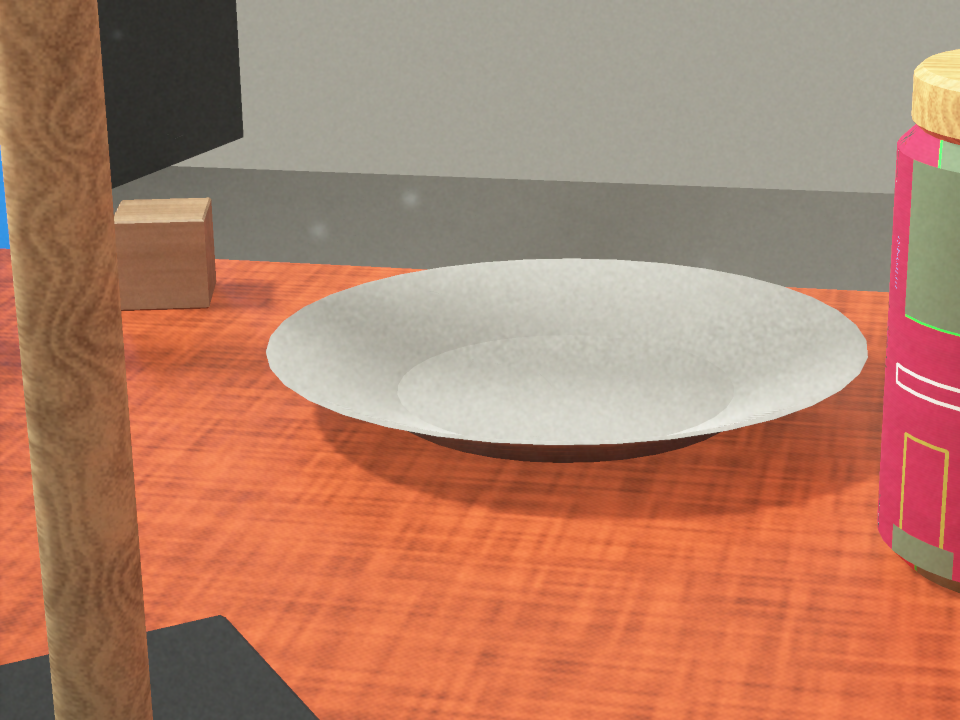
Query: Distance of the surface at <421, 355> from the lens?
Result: approximately 0.659 m
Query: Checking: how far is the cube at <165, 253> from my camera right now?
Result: approximately 0.724 m
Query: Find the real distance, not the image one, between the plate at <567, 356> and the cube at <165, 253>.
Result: approximately 0.165 m
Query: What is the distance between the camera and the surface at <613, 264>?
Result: approximately 0.708 m
